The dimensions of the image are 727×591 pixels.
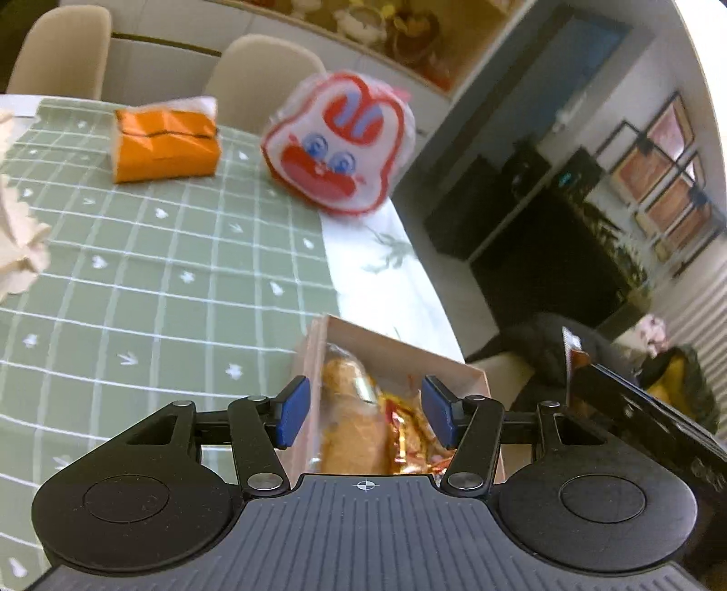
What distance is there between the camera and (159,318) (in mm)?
274

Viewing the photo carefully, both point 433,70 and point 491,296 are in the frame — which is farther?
point 491,296

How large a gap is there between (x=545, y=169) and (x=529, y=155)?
0.15 m

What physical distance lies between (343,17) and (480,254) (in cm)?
191.5

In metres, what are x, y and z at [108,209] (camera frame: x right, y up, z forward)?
(-0.301, 0.107, 0.306)

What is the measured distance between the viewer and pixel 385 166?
1.546 feet

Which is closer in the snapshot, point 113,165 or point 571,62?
point 113,165

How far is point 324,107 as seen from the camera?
16.28 inches

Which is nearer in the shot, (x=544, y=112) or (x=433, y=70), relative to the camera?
(x=433, y=70)

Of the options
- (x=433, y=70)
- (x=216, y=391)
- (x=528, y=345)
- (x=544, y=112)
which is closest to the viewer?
(x=216, y=391)

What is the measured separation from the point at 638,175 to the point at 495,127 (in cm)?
133.5

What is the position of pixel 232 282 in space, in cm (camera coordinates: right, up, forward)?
(-14.2, 1.9, 34.5)

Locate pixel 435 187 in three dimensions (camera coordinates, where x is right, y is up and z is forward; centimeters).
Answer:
(66.7, 106.9, 307.7)

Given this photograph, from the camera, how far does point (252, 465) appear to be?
0.214 ft

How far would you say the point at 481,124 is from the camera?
2.69 metres

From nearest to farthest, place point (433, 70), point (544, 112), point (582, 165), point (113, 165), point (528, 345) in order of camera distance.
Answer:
1. point (113, 165)
2. point (528, 345)
3. point (433, 70)
4. point (582, 165)
5. point (544, 112)

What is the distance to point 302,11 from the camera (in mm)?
975

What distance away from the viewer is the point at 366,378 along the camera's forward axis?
292 millimetres

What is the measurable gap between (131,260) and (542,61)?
10.704 feet

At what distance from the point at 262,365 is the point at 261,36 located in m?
1.09

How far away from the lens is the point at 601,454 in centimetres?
5.9

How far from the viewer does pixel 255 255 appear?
15.23 inches

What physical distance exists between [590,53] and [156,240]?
3042 mm
